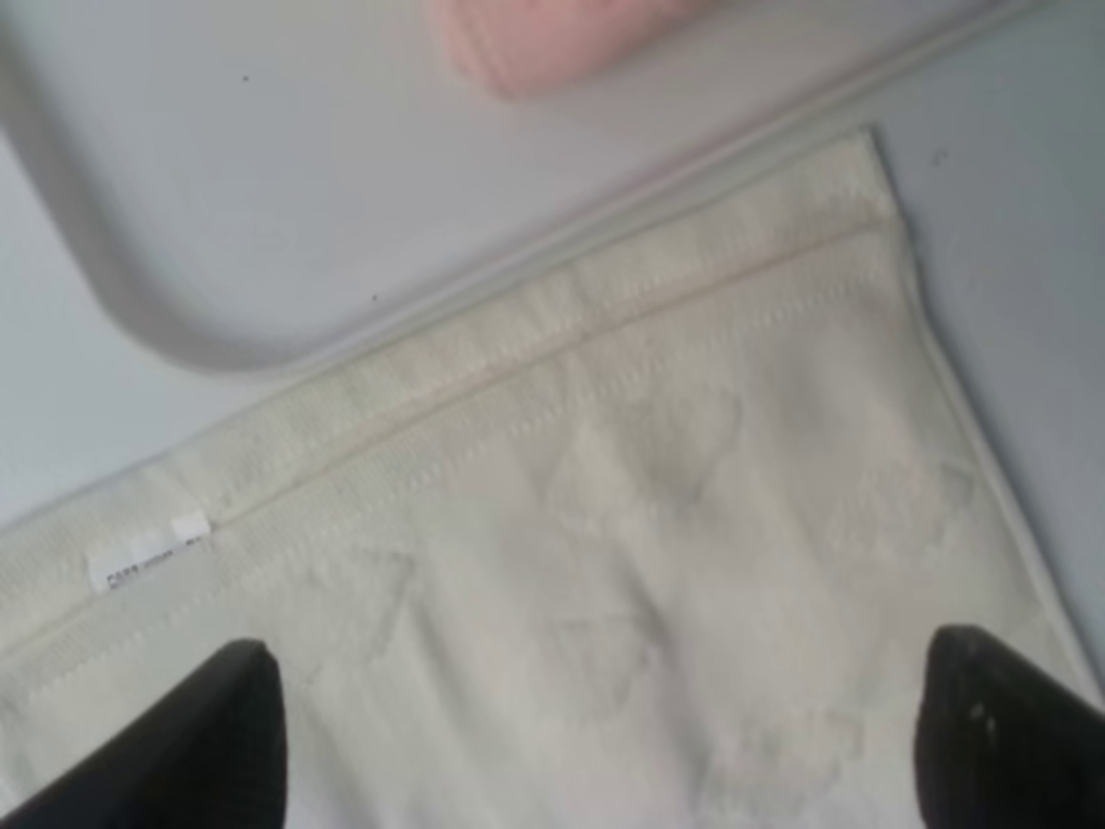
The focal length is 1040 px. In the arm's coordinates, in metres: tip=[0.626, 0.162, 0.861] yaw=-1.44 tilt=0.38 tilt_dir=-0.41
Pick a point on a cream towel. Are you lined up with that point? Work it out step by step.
Cream towel: at (612, 551)
Going straight down, the gripper lands at: (465, 506)
Gap right in the image: about 0.035 m
Gap up in the image: about -0.012 m
Image right, in the arm's axes = (cos(yaw), sin(yaw)) = (cos(-1.44), sin(-1.44)) = (0.130, -0.991)
Image up, in the arm's axes = (-sin(yaw), cos(yaw)) = (0.991, 0.130)
Move = gap right * image right + gap up * image up = 0.035 * (0.130, -0.991) + (-0.012) * (0.991, 0.130) = (-0.007, -0.036) m
Goal = tip + move = (0.626, 0.162) + (-0.007, -0.036) = (0.619, 0.126) m
Distance to move = sqrt((-0.007)^2 + (-0.036)^2) = 0.037 m
Lined up (within 0.02 m)? 0.037 >= 0.02, so no
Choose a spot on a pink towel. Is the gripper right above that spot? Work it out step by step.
Pink towel: at (520, 47)
Going straight down, the gripper lands at: (465, 506)
Gap right in the image: about 0.014 m
Gap up in the image: about 0.106 m
Image right, in the arm's axes = (cos(yaw), sin(yaw)) = (cos(-1.44), sin(-1.44)) = (0.130, -0.991)
Image up, in the arm's axes = (-sin(yaw), cos(yaw)) = (0.991, 0.130)
Move = gap right * image right + gap up * image up = 0.014 * (0.130, -0.991) + 0.106 * (0.991, 0.130) = (0.107, 0.000) m
Goal = tip + move = (0.626, 0.162) + (0.107, 0.000) = (0.733, 0.162) m
Distance to move = sqrt(0.107^2 + 0.000^2) = 0.107 m
Lined up (within 0.02 m)? 0.107 >= 0.02, so no
